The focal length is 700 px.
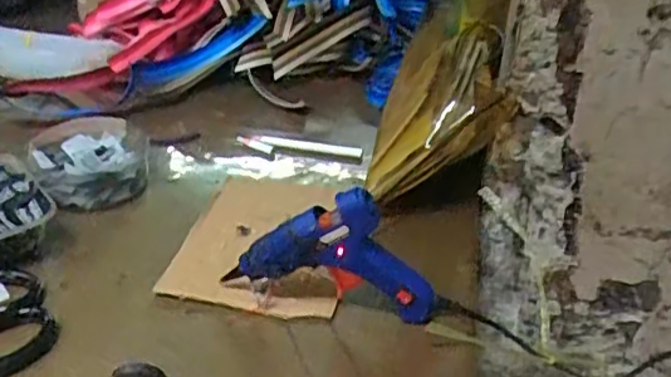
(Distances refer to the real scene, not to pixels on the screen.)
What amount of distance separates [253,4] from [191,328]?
51.5 cm

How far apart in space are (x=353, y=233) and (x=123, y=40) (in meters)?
0.58

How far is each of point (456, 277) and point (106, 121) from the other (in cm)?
36.0

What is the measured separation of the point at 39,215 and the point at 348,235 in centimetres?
24.2

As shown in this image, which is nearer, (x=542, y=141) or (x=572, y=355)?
(x=542, y=141)

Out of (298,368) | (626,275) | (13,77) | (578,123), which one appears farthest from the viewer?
(13,77)

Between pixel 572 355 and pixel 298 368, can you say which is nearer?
pixel 298 368

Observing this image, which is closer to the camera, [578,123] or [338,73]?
[578,123]

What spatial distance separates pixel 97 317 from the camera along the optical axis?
18.54 inches

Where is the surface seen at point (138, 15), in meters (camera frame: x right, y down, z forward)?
(-0.251, -0.221, 0.894)

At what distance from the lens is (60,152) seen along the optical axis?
0.61 metres

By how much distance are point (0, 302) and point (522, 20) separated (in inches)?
16.29

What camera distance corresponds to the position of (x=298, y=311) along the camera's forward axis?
1.588 ft

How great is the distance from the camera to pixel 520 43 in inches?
19.80

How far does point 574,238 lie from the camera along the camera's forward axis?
548 millimetres

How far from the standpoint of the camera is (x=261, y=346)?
17.79 inches

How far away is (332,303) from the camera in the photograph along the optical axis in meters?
0.48

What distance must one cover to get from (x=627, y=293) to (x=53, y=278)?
1.460 feet

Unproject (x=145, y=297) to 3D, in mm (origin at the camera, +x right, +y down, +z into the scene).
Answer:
(-132, 75, 485)

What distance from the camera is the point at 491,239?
2.117 feet

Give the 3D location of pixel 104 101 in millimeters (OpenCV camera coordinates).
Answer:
(-259, -98, 786)

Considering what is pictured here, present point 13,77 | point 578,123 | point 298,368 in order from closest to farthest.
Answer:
point 298,368
point 578,123
point 13,77

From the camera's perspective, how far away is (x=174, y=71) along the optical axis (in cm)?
84.1
